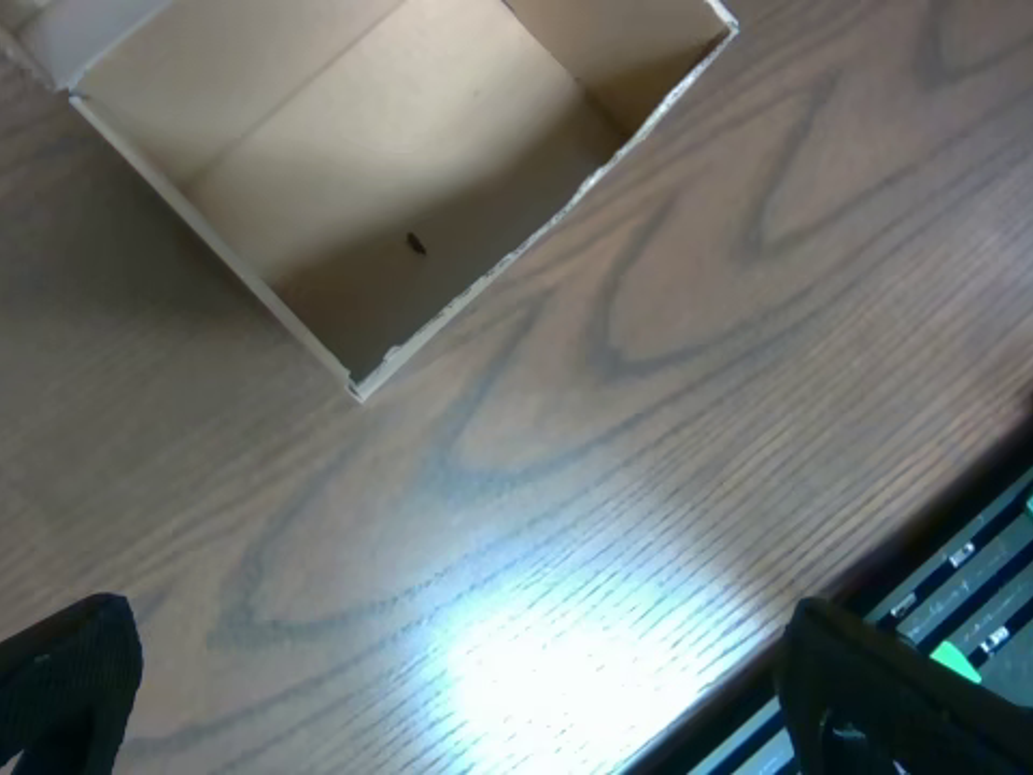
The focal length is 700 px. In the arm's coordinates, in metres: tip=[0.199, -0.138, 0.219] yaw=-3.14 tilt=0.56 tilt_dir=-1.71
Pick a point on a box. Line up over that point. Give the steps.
Box: at (373, 138)
Going straight down, the gripper lands at: (405, 511)
Offset right in the picture ≈ -0.019 m
Offset up in the picture ≈ 0.176 m
Picture right, in the arm's axes = (cos(yaw), sin(yaw)) = (cos(-3.14), sin(-3.14)) = (-1.000, -0.002)
Picture up, in the arm's axes = (-sin(yaw), cos(yaw)) = (0.002, -1.000)
Move = offset right × picture right + offset up × picture up = -0.019 × (-1.000, -0.002) + 0.176 × (0.002, -1.000) = (0.019, -0.176) m
New position = tip + move = (0.199, -0.138) + (0.019, -0.176) = (0.218, -0.314) m
Length of the move = √(0.019² + (-0.176)²) = 0.177 m
Lined up before moving (within 0.02 m)? 0.177 ≥ 0.02, so no
